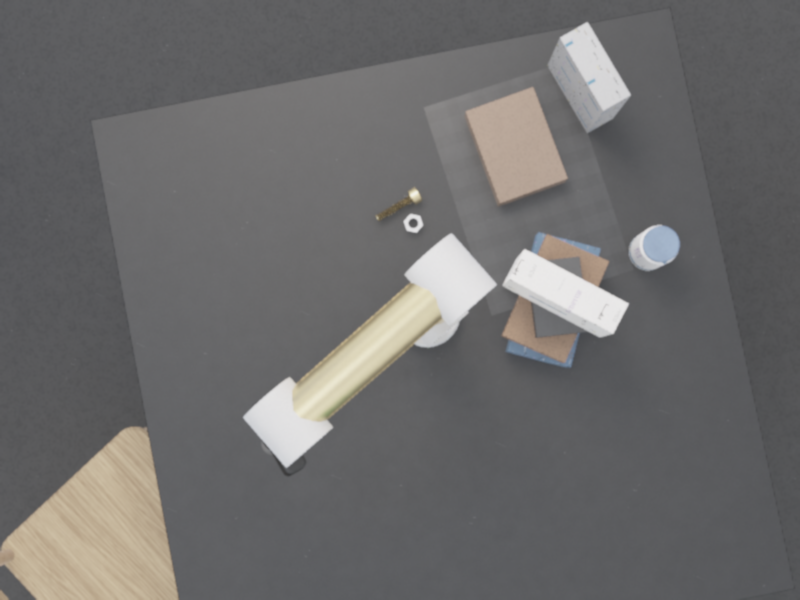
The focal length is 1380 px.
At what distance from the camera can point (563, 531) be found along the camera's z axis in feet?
8.674

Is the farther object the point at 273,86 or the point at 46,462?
the point at 46,462

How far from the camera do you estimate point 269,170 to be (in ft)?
8.826

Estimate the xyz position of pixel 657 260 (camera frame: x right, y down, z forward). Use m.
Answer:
(0.472, -0.072, 2.529)

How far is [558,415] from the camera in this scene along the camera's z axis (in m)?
2.659

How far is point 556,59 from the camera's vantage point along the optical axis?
2606mm

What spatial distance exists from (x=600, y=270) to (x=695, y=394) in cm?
31.9

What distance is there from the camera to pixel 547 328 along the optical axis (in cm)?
253.8

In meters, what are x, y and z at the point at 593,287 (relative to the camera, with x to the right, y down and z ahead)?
(0.335, -0.022, 2.384)

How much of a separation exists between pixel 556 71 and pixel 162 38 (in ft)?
4.242

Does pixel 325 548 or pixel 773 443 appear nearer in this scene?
pixel 325 548

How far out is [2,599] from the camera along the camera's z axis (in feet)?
9.048

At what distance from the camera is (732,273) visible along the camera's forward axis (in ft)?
11.501

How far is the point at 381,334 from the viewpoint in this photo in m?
2.103

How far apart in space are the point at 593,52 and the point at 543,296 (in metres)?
0.465

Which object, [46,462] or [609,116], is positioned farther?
[46,462]

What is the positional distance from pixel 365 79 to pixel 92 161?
1.093 metres
